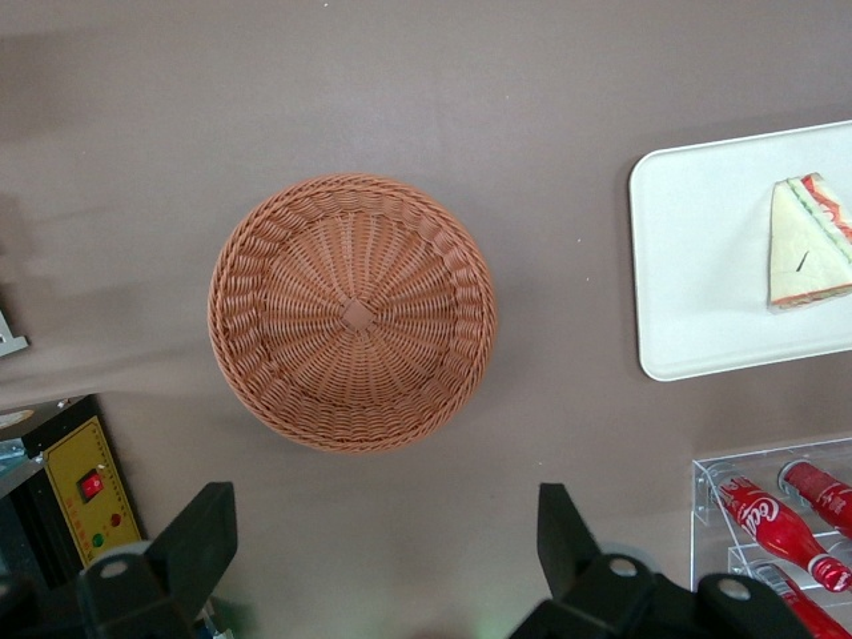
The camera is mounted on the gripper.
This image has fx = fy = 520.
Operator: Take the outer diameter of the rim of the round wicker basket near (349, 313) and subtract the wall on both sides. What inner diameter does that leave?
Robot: About 27cm
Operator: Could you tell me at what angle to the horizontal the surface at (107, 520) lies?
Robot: About 90 degrees
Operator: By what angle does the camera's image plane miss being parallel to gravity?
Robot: About 77 degrees
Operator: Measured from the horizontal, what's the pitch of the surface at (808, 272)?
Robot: About 79 degrees
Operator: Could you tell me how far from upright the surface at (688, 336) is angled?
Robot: About 90 degrees
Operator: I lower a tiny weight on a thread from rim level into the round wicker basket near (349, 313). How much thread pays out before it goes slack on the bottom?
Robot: About 5cm
